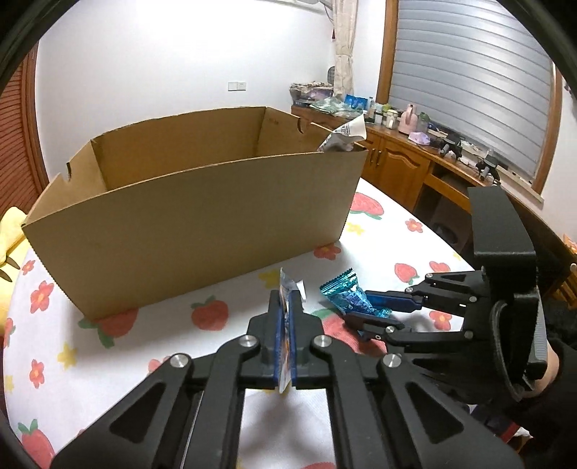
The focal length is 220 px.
In this picture, how far from the camera is pixel (303, 384)? I need it in mm. Tell me briefly.
Roughly 65 mm from the viewpoint.
Work out how far the wooden sideboard seen at (407, 162) is from the camera's viewpoint. I need it in mm. Answer in a sentence.
I'd estimate 1119 mm.
Work out how far pixel (222, 99) is from the camera's viewpoint. I need it in mm. Tell me briefly.
About 1630 mm from the camera.
